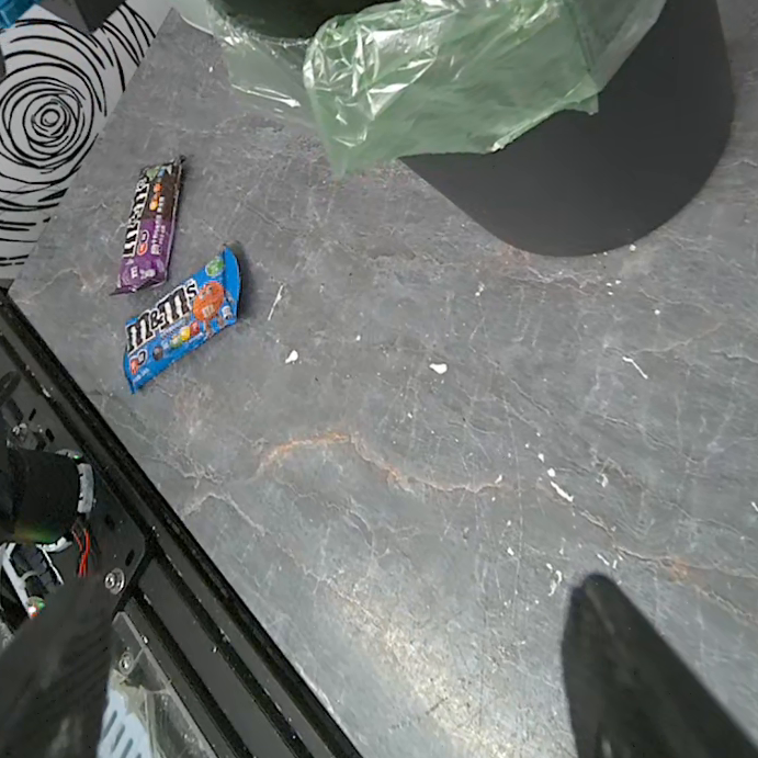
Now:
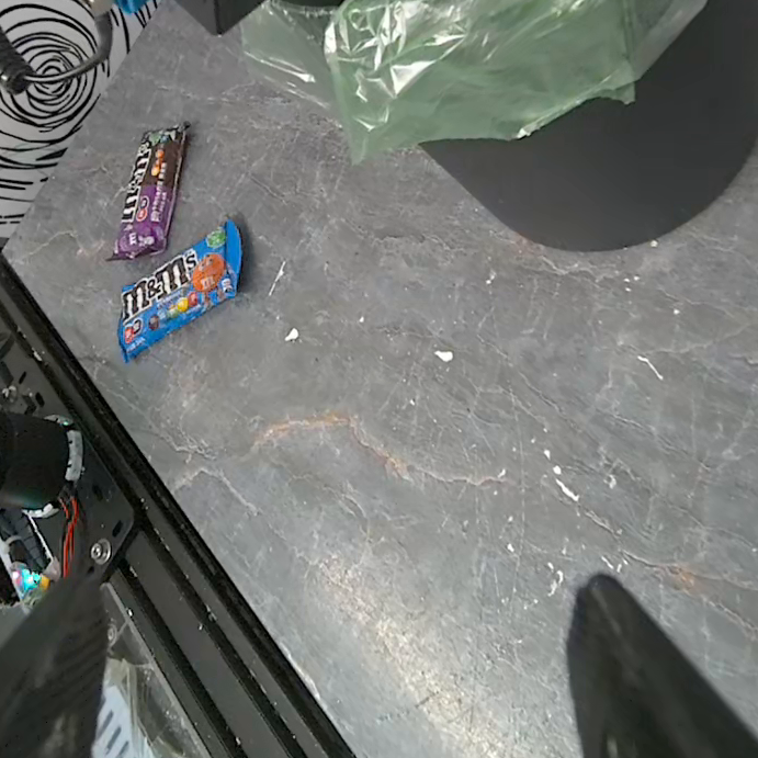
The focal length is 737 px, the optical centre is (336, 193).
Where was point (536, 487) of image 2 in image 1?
[532, 490]
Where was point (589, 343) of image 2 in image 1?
[576, 348]
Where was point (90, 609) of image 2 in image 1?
on the gripper
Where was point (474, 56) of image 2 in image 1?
[443, 76]
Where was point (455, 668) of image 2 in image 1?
[462, 673]
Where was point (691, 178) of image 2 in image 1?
[662, 182]
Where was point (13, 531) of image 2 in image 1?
[29, 567]
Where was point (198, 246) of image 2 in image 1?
[197, 276]
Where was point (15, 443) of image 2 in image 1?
[27, 478]
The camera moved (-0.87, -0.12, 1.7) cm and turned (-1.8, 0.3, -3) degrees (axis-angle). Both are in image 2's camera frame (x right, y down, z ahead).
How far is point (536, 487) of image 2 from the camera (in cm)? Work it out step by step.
Match in image 1: (532, 490)
Lens distortion: small, but non-square pixels can throw off triangulation
Depth ≈ 39.0 cm
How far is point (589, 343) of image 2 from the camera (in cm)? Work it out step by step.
Match in image 1: (576, 348)
Lens distortion: small, but non-square pixels can throw off triangulation
Depth ≈ 40.2 cm
